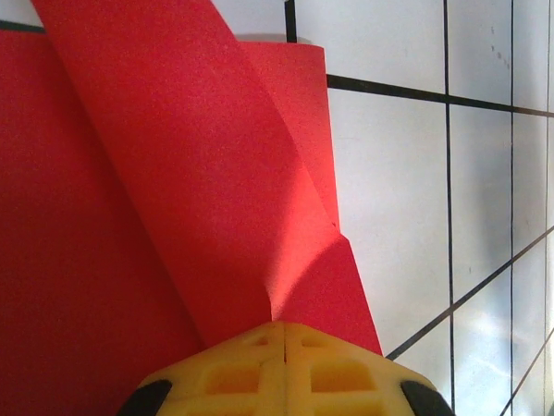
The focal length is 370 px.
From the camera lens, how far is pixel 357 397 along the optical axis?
0.060m

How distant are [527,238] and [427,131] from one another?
0.178 meters

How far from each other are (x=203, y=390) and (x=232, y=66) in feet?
0.210

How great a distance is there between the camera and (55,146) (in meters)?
0.060

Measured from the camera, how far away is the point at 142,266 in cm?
7.1

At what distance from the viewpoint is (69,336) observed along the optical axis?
63mm

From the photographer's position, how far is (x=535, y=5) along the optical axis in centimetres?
26.1

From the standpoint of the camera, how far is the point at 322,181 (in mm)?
105

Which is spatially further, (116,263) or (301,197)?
(301,197)

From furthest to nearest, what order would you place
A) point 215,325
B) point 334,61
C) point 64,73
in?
point 334,61
point 215,325
point 64,73

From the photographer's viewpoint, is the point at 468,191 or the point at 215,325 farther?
the point at 468,191

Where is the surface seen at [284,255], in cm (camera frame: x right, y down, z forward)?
(0.2, 1.2, 9.1)

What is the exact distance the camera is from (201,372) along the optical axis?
6.8cm

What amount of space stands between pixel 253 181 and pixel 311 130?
1.06 inches

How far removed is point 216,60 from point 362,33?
66 mm

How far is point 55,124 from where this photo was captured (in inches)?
2.36

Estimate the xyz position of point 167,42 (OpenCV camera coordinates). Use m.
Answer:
(-0.020, -0.031, 0.068)

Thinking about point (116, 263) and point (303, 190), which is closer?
point (116, 263)

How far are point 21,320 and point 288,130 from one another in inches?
2.59

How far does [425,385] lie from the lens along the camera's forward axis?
0.064m

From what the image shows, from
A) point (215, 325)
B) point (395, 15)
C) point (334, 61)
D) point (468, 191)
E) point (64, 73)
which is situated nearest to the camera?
point (64, 73)

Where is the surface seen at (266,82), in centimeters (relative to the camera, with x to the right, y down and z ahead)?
(-0.2, -3.0, 8.9)

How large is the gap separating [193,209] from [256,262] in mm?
21
